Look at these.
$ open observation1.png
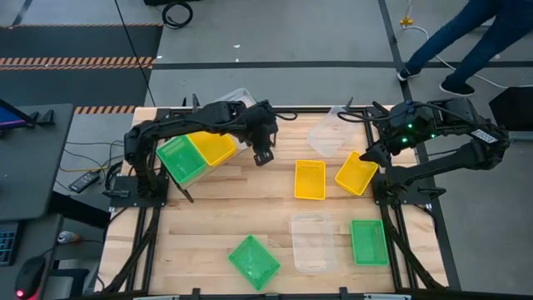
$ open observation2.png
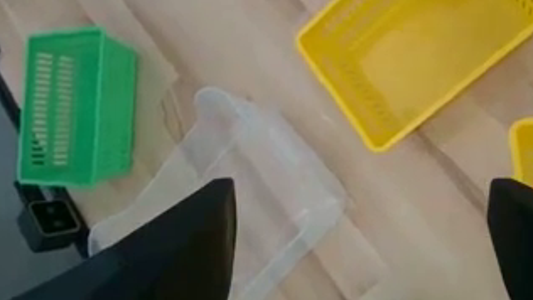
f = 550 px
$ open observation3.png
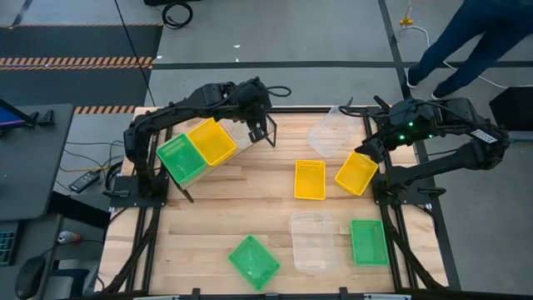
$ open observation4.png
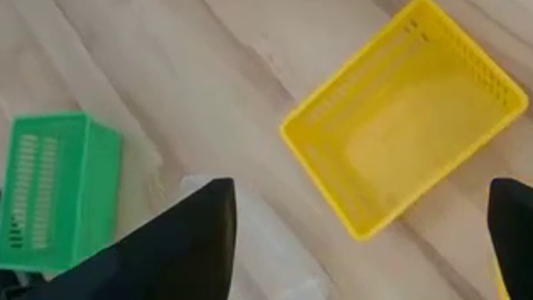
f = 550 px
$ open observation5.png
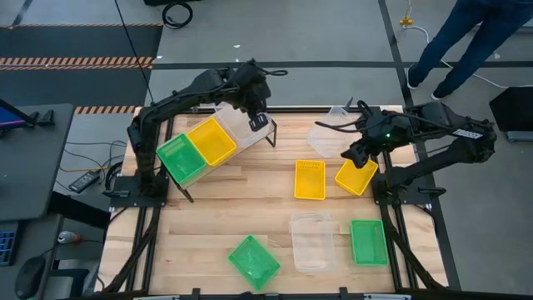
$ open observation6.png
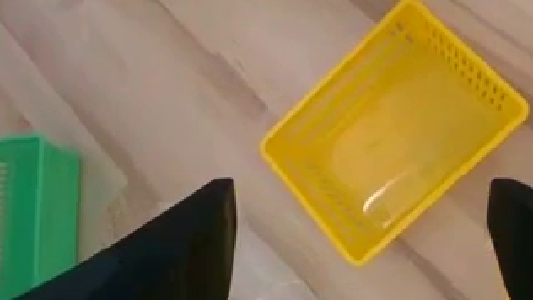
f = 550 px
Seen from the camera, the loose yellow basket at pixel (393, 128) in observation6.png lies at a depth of 0.41 m.
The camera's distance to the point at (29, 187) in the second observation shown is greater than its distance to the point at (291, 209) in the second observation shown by 0.13 m.
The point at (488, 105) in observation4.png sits 0.40 m from the camera.
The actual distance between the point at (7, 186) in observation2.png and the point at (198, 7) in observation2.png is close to 1.78 m.
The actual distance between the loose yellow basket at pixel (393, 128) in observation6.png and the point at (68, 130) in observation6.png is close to 0.32 m.
